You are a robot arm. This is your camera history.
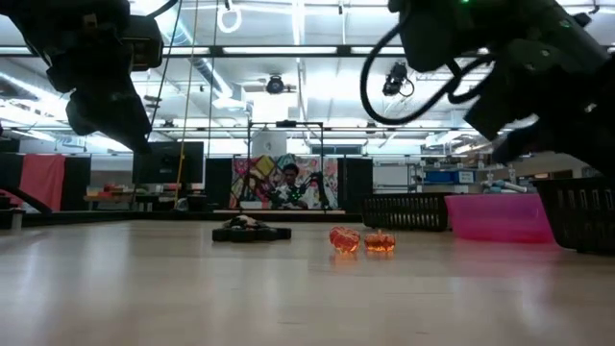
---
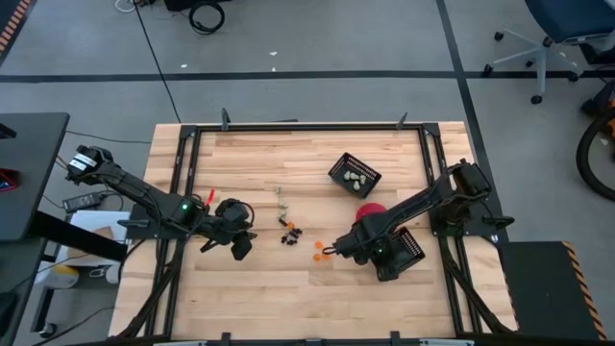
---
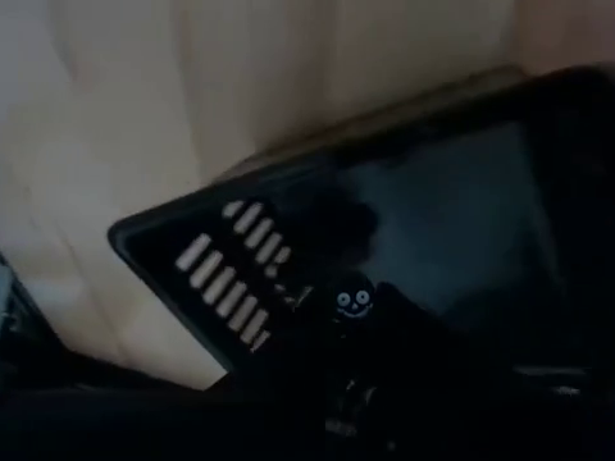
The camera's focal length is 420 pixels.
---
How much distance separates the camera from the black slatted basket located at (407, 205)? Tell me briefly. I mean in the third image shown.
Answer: Its depth is about 0.140m.
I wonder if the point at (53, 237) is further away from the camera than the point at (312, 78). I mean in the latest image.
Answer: yep
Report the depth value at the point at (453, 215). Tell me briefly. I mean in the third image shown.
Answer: Somewhere near 0.137m.
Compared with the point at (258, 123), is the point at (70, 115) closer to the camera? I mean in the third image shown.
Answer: nope
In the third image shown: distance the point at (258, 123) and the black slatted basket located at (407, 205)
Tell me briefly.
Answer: Around 0.056m.
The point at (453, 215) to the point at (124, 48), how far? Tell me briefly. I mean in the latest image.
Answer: Approximately 0.118m.
